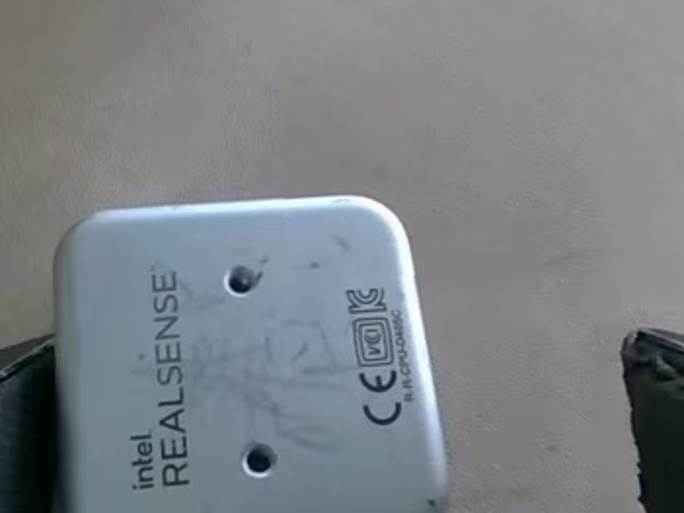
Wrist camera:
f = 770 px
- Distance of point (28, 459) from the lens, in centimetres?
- 7.9 centimetres
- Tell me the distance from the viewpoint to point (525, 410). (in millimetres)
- 114 millimetres
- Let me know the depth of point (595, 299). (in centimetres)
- 12.6 centimetres
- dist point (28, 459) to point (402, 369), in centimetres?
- 4.3 centimetres
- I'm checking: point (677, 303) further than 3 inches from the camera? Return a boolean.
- true
